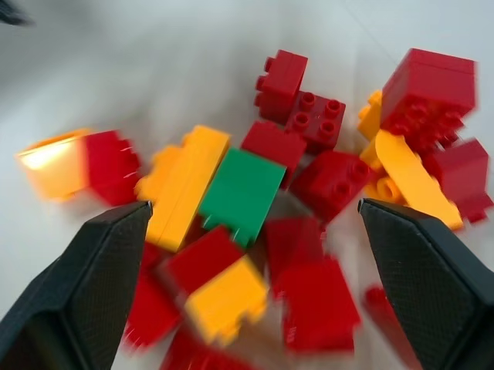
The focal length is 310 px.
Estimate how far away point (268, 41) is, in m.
0.202
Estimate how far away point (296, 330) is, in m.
0.109
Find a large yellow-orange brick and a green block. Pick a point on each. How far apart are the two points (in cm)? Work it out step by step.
Large yellow-orange brick: pixel (184, 169), depth ~ 13.3 cm
Green block: pixel (237, 200), depth ~ 12.5 cm
Difference across the image ~ 2.7 cm
Depth difference = 13.3 - 12.5 = 0.8 cm
Total distance = sqrt(difference across the image**2 + depth difference**2) = sqrt(2.7**2 + 0.8**2) = 2.8 cm
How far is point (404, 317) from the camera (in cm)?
7.7
